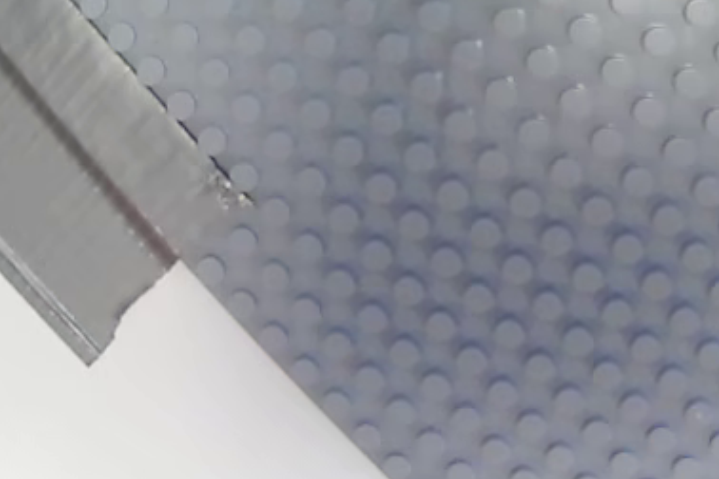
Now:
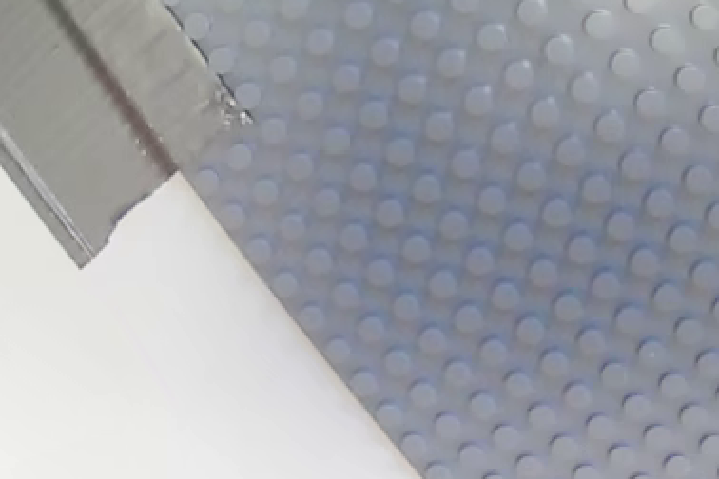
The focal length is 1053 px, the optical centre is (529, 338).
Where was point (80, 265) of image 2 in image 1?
[87, 362]
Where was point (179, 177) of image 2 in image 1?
[181, 266]
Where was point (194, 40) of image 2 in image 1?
[181, 121]
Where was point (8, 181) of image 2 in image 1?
[2, 280]
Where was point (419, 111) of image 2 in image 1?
[430, 179]
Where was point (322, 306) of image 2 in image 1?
[346, 391]
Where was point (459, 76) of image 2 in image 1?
[470, 139]
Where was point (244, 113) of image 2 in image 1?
[242, 195]
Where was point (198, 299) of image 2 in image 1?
[215, 391]
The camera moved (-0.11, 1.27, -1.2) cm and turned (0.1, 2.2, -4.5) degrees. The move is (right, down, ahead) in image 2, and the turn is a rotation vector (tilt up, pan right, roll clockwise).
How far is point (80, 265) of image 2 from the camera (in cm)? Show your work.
Same point in image 1: (87, 362)
Lens distortion: too large to triangulate
Depth ≈ 19.1 cm
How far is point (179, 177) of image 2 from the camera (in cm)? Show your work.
Same point in image 1: (181, 266)
Lens distortion: too large to triangulate
Depth ≈ 18.3 cm
